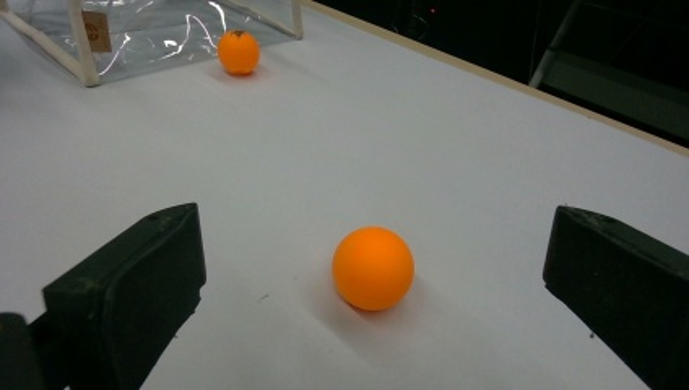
Side to side, the width of the orange ping-pong ball located at <371, 259> is about 3.8 cm.
The camera sees the orange ping-pong ball located at <371, 259> at a depth of 15.7 cm.
